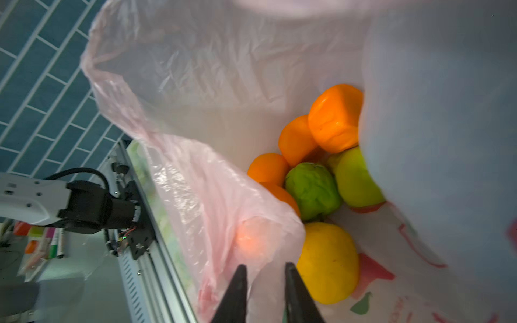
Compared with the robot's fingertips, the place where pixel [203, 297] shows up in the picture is lower.
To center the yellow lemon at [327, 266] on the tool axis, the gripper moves 0.06 m right and 0.07 m down.
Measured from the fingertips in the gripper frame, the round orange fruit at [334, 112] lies 0.08 m right, 0.05 m up and 0.14 m forward.
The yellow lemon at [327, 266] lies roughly 0.11 m from the fingertips.
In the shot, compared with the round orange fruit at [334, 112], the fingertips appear lower.
